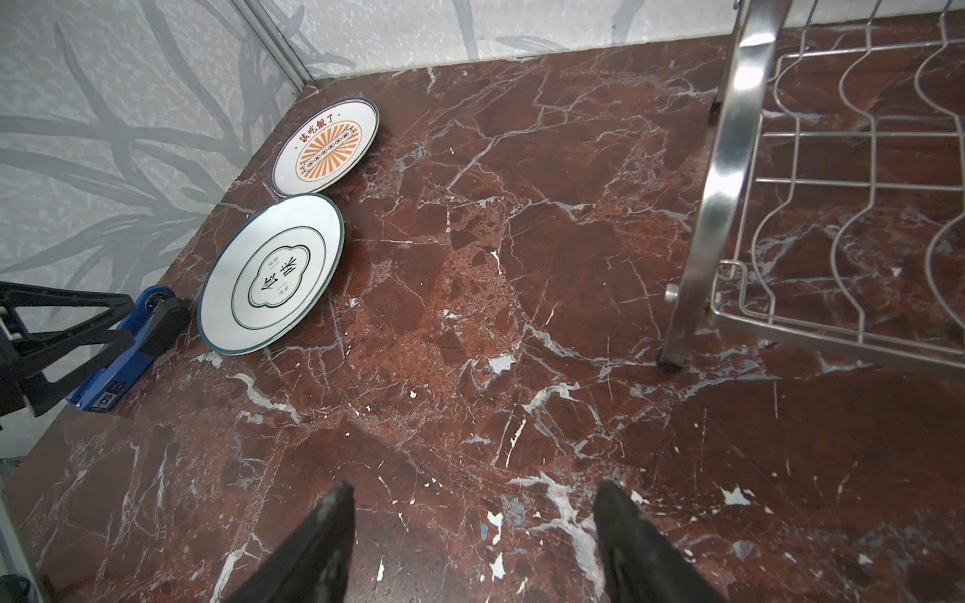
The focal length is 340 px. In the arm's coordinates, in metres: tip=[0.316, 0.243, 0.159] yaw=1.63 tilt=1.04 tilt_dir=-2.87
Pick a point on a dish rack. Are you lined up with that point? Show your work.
Dish rack: at (836, 271)
Spot straight below the gripper: (547, 510)
Error right in the image ≈ 0.201 m
Error up in the image ≈ 0.122 m
Image right, in the arm's axes = (cos(yaw), sin(yaw)) = (cos(1.63), sin(1.63)) = (-0.059, 0.998)
Image up, in the arm's axes = (-sin(yaw), cos(yaw)) = (-0.998, -0.059)
Move = error right · image right + error up · image up = 0.201 · (-0.059, 0.998) + 0.122 · (-0.998, -0.059) = (-0.134, 0.193) m
Goal = tip + move = (0.316, 0.243) + (-0.134, 0.193) = (0.182, 0.436) m
Distance to move = √((-0.134)² + 0.193²) = 0.235 m
Lined up (within 0.02 m)? 0.235 ≥ 0.02, so no
